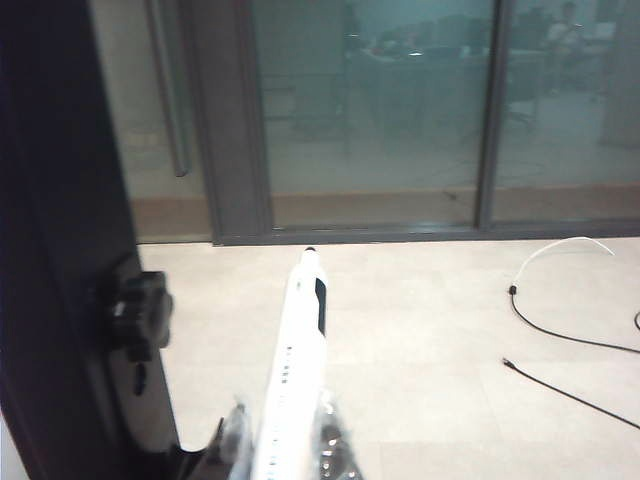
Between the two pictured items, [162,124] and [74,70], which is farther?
[162,124]

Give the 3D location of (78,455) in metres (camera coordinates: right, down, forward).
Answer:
(-0.061, 0.053, 0.112)

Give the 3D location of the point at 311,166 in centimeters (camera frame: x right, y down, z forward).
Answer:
(-6.5, -32.7, 206.0)

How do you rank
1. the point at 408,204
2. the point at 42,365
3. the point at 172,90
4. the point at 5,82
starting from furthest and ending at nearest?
the point at 408,204 → the point at 172,90 → the point at 42,365 → the point at 5,82

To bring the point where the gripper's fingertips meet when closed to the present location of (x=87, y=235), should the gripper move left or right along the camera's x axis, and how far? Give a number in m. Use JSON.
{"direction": "left", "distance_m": 0.044}

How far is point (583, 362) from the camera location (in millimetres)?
1384

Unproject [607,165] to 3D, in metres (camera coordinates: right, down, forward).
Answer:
(1.263, -0.328, 2.050)

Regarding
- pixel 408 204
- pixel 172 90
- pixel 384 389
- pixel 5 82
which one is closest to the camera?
pixel 5 82

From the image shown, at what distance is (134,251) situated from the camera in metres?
0.122

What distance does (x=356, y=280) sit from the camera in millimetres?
1900

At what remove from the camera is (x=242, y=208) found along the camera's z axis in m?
2.067

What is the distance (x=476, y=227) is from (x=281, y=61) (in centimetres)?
117.4

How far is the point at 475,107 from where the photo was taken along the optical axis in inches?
77.23

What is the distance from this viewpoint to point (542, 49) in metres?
1.853

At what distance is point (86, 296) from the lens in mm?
101

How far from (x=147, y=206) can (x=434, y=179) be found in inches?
52.33

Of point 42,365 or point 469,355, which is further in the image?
point 469,355

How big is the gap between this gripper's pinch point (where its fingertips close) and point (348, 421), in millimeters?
1204

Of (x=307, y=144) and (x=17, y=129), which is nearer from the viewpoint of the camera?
(x=17, y=129)

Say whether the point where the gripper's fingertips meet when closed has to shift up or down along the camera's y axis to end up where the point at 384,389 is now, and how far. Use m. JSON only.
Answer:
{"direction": "down", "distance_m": 0.398}

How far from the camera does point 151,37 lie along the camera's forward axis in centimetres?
177.5

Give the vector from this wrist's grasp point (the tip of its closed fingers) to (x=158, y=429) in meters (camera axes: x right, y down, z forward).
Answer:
(-0.041, 0.019, 0.040)

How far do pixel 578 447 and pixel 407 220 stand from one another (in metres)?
1.249

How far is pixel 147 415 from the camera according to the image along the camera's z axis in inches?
5.06

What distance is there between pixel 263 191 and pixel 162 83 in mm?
595

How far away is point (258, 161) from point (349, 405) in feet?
3.719

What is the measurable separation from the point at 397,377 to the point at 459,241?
1.056 m
